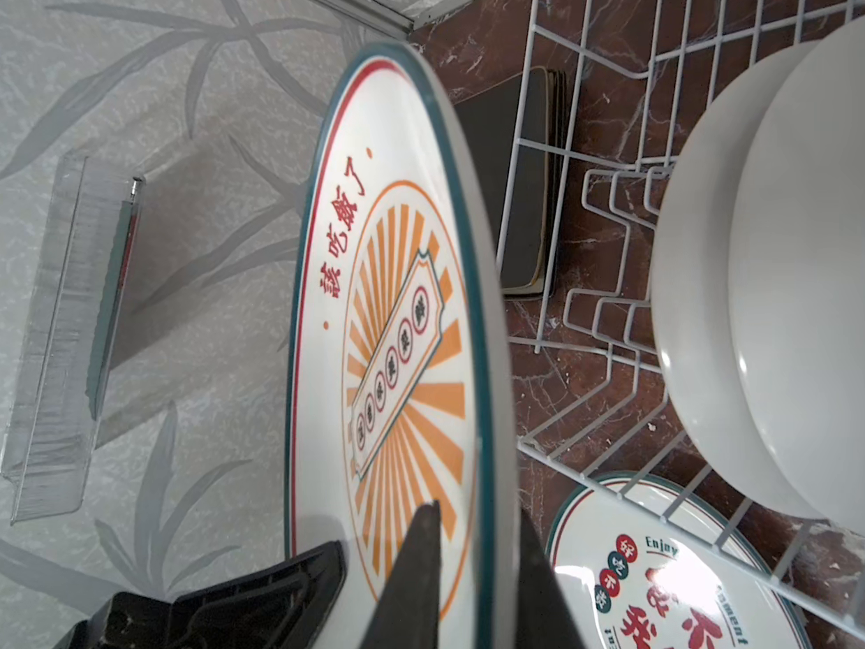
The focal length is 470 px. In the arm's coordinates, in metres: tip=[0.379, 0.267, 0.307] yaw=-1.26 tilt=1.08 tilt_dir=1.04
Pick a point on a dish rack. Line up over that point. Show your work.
Dish rack: pixel (614, 175)
Where the gripper would land: (747, 457)
Error right in the picture ≈ -0.132 m
Error up in the picture ≈ 0.191 m
Picture right, in the arm's axes = (cos(yaw), sin(yaw)) = (cos(-1.26), sin(-1.26)) = (0.306, -0.952)
Picture up, in the arm's axes = (-sin(yaw), cos(yaw)) = (0.952, 0.306)
Move = error right · picture right + error up · picture up = -0.132 · (0.306, -0.952) + 0.191 · (0.952, 0.306) = (0.141, 0.184) m
Goal = tip + move = (0.379, 0.267) + (0.141, 0.184) = (0.520, 0.451) m
Distance to move = √(0.141² + 0.184²) = 0.232 m
Lined up already (within 0.02 m)? 0.232 ≥ 0.02, so no
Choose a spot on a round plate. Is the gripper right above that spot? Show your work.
Round plate: pixel (400, 417)
Where the gripper would land: (747, 457)
Error right in the picture ≈ -0.047 m
Error up in the picture ≈ 0.017 m
Picture right, in the arm's axes = (cos(yaw), sin(yaw)) = (cos(-1.26), sin(-1.26)) = (0.306, -0.952)
Picture up, in the arm's axes = (-sin(yaw), cos(yaw)) = (0.952, 0.306)
Move = error right · picture right + error up · picture up = -0.047 · (0.306, -0.952) + 0.017 · (0.952, 0.306) = (0.002, 0.050) m
Goal = tip + move = (0.379, 0.267) + (0.002, 0.050) = (0.381, 0.317) m
Distance to move = √(0.002² + 0.050²) = 0.050 m
Lined up (within 0.02 m)? 0.050 ≥ 0.02, so no
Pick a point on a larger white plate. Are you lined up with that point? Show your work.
Larger white plate: pixel (861, 277)
Where the gripper would land: (747, 457)
Error right in the picture ≈ 0.048 m
Error up in the picture ≈ 0.055 m
Picture right, in the arm's axes = (cos(yaw), sin(yaw)) = (cos(-1.26), sin(-1.26)) = (0.306, -0.952)
Picture up, in the arm's axes = (-sin(yaw), cos(yaw)) = (0.952, 0.306)
Move = error right · picture right + error up · picture up = 0.048 · (0.306, -0.952) + 0.055 · (0.952, 0.306) = (0.067, -0.029) m
Goal = tip + move = (0.379, 0.267) + (0.067, -0.029) = (0.446, 0.238) m
Distance to move = √(0.067² + (-0.029)²) = 0.073 m
Lined up (within 0.02 m)? 0.073 ≥ 0.02, so no
